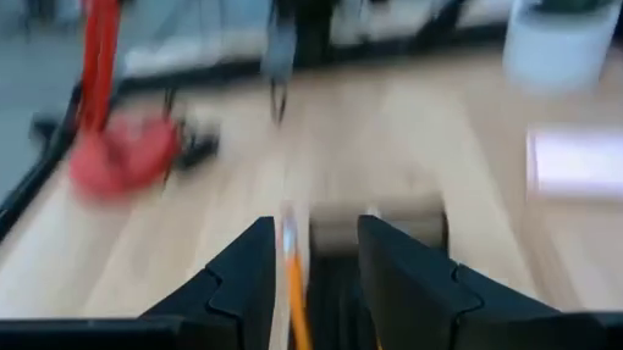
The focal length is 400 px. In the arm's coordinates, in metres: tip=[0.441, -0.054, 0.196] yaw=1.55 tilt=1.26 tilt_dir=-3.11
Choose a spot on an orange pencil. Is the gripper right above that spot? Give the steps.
Orange pencil: at (296, 290)
Going straight down, the gripper lands: below the image
Offset right in the image ≈ -0.029 m
Offset up in the image ≈ 0.101 m
Image right, in the arm's axes = (cos(yaw), sin(yaw)) = (cos(1.55), sin(1.55)) = (0.021, 1.000)
Image up, in the arm's axes = (-sin(yaw), cos(yaw)) = (-1.000, 0.021)
Move = offset right * image right + offset up * image up = -0.029 * (0.021, 1.000) + 0.101 * (-1.000, 0.021) = (-0.102, -0.027) m
Target = tip + move = (0.441, -0.054) + (-0.102, -0.027) = (0.339, -0.081) m
Distance to move = sqrt((-0.102)^2 + (-0.027)^2) = 0.106 m
Lined up (within 0.02 m)? 0.106 >= 0.02, so no
